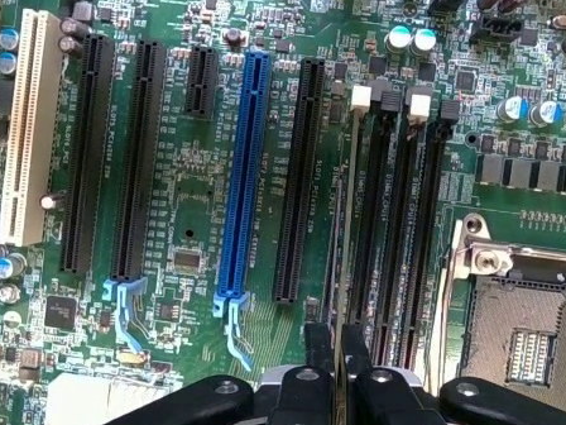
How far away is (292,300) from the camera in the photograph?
0.19 metres

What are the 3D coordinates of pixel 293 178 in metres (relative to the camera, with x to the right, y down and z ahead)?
(0.004, -0.013, 0.186)

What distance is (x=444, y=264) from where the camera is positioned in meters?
0.19

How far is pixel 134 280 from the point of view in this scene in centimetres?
19.1

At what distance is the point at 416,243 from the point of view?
0.19 meters

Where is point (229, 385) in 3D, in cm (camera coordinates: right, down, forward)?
(-1.1, 3.5, 10.3)

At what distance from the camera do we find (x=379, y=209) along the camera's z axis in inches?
7.36

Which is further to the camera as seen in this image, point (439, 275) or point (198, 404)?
point (439, 275)

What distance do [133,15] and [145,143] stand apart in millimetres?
51

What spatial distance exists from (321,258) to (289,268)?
0.045 ft

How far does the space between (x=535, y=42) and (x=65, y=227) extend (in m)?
0.19

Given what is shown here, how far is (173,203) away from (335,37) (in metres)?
0.09

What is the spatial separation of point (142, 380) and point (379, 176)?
4.79 inches

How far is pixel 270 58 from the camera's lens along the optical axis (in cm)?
18.9

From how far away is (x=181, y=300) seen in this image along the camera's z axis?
0.20 metres

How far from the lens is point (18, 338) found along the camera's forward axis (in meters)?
0.20

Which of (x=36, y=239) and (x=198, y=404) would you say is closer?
(x=198, y=404)

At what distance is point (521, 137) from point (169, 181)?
13.5cm

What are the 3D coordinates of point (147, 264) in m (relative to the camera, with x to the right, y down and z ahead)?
(-0.053, 0.020, 0.196)

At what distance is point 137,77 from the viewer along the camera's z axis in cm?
18.3

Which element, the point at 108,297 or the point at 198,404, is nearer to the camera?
the point at 198,404
